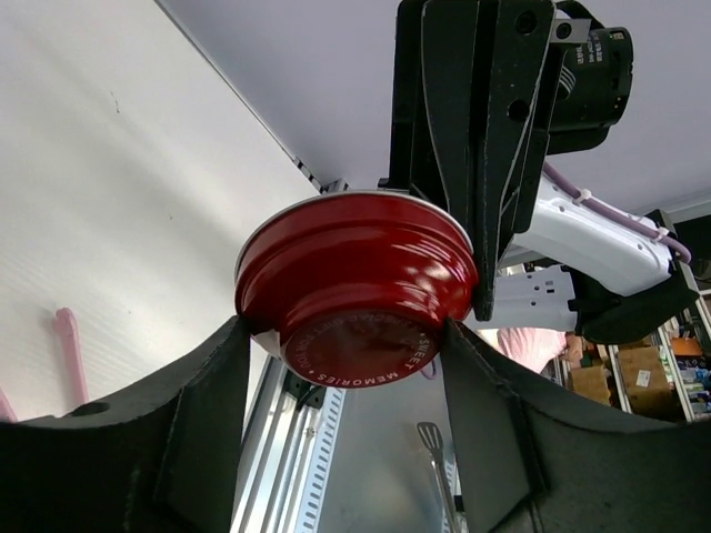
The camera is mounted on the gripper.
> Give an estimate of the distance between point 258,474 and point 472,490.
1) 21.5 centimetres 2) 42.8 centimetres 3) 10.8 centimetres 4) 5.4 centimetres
2)
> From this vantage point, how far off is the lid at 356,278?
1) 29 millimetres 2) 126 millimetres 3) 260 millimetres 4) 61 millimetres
2)
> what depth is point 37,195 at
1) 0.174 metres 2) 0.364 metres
2)
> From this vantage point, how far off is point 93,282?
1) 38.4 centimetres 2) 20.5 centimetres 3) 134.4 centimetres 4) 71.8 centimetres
1)
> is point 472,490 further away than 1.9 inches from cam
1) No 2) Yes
2)
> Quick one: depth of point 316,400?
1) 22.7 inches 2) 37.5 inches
1)
